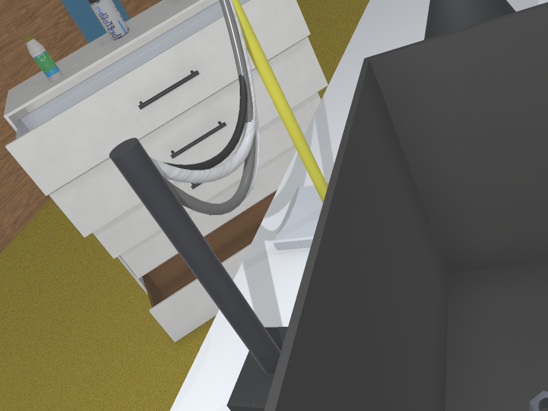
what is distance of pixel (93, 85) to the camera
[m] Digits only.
1.65

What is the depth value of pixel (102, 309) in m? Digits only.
2.16

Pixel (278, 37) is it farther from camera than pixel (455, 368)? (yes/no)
yes

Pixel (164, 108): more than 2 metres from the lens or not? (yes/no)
no

